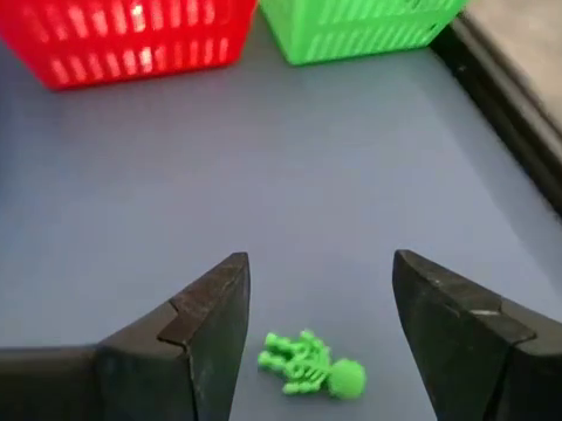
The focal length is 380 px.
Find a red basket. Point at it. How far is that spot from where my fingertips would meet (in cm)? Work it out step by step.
Where the fingertips would meet: pixel (320, 275), depth: about 10.9 cm
Red basket: pixel (87, 42), depth: about 14.8 cm
Forward = object depth - fingertip depth = 14.8 - 10.9 = 3.9 cm
Right of the fingertips: about -8.7 cm
Down from the fingertips: about -8.4 cm
Distance = sqrt(forward^2 + right^2 + down^2) = sqrt(3.9^2 + (-8.7)^2 + (-8.4)^2) = 12.7 cm
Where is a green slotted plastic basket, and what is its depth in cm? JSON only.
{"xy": [328, 29], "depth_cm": 17.6}
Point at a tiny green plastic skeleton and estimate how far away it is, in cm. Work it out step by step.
Location: (297, 358)
Edge pixels: (259, 359), (362, 368)
Size in the image = sqrt((362 - 259)^2 + (368 - 359)^2) = 103 px
Physical size: about 3.4 cm
Depth = focal length * physical size / size in the image = 380 * 3.4 / 103 = 12.5 cm
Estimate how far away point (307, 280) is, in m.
0.146
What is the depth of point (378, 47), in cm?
20.2
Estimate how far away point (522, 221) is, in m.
0.174
